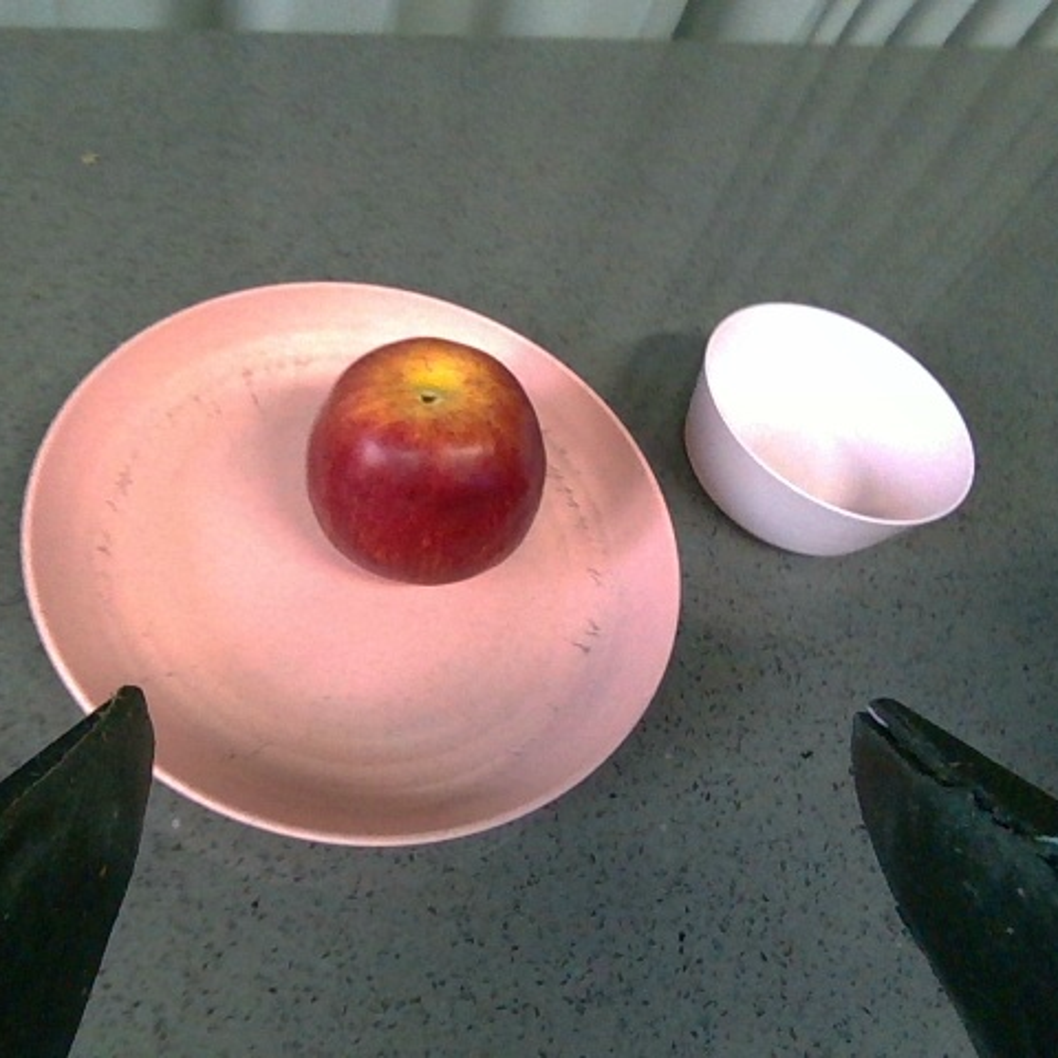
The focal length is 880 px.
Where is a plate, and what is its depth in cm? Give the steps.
Pixel: (347, 706)
Opposite edges: (25, 564), (677, 564)
Size in the image = 677 − 25 = 652 px
Physical size ≈ 21.6 cm
Depth = focal length × physical size / size in the image = 880 × 21.6 / 652 = 29.2 cm
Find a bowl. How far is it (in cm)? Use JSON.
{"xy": [827, 441], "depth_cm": 40.4}
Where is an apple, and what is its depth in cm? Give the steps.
Pixel: (426, 450)
Opposite edges: (426, 338), (426, 583)
Size in the image = 583 − 338 = 245 px
Physical size ≈ 7.9 cm
Depth = focal length × physical size / size in the image = 880 × 7.9 / 245 = 28.4 cm
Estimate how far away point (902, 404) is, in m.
0.384
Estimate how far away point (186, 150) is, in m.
0.437
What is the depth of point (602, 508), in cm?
34.1
